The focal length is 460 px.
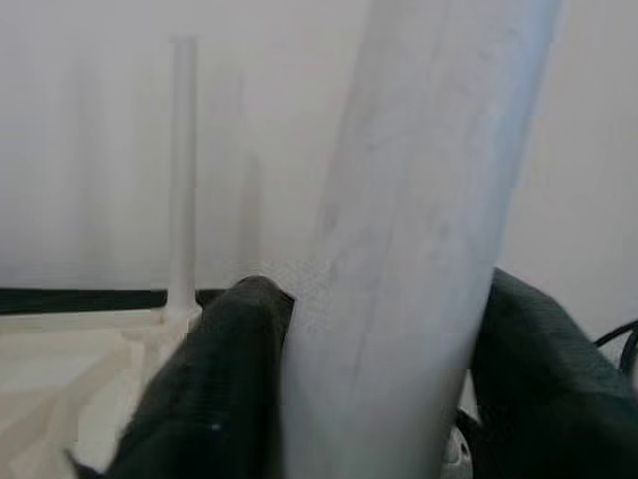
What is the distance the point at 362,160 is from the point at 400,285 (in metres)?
0.032

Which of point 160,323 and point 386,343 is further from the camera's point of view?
point 160,323

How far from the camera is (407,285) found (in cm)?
6.3

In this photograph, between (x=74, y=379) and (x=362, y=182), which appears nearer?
(x=362, y=182)

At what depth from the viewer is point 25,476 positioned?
0.355 meters

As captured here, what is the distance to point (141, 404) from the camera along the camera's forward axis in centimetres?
6.4

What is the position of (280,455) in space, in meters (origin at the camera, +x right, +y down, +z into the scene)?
(-0.006, 0.033, 0.071)

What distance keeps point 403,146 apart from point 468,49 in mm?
18

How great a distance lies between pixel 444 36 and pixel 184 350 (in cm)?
5.9

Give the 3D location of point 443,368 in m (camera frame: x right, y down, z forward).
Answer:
(0.018, 0.018, 0.064)

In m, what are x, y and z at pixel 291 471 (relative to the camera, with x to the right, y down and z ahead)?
(-0.004, 0.035, 0.069)

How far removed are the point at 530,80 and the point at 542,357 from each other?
43mm

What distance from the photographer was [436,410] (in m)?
0.065

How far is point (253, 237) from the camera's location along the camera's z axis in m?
0.606

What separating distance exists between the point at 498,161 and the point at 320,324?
0.119 feet

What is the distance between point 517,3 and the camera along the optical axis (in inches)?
2.68

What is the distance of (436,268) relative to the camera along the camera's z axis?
2.46 inches

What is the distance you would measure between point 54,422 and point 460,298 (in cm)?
44.8

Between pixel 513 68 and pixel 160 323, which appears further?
pixel 160 323

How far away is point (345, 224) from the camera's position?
77 millimetres

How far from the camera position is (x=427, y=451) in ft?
0.218
